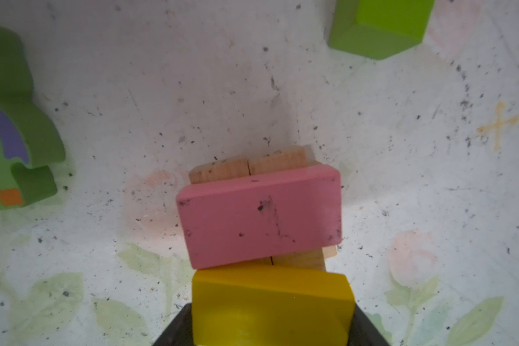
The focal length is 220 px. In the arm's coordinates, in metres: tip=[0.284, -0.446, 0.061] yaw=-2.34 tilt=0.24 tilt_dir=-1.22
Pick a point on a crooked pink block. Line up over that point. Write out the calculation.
Crooked pink block: pixel (258, 214)
Going straight down, the gripper lands at: (267, 317)
Offset right in the image ≈ -0.004 m
Offset up in the image ≈ 0.044 m
Image right, in the arm's axes = (cos(yaw), sin(yaw)) = (cos(-2.34), sin(-2.34)) = (-0.696, -0.718)
Image up, in the arm's axes = (-sin(yaw), cos(yaw)) = (0.718, -0.696)
Move = offset right · image right + offset up · image up = -0.004 · (-0.696, -0.718) + 0.044 · (0.718, -0.696) = (0.034, -0.028) m
Goal = tip + move = (0.284, -0.446) + (0.034, -0.028) = (0.318, -0.474) m
Length of the move = √(0.034² + (-0.028)²) = 0.044 m
Already lined up (within 0.02 m)? 0.044 ≥ 0.02, so no
